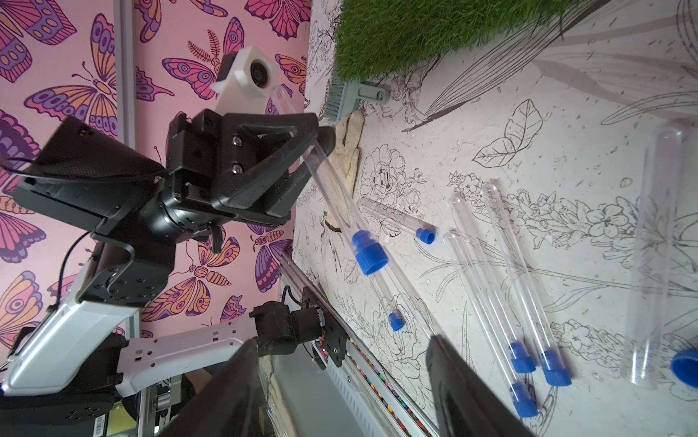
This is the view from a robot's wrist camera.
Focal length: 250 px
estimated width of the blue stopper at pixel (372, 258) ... 14 millimeters
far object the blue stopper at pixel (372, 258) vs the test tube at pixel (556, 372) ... the test tube
